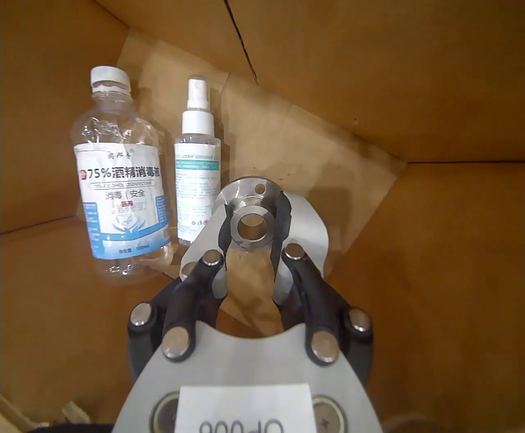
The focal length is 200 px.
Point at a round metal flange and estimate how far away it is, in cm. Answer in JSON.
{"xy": [250, 196], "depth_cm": 13.4}
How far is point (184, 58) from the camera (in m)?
0.17
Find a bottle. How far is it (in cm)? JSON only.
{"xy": [115, 148], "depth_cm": 14.5}
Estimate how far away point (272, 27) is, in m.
0.07
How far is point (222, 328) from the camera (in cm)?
20.3
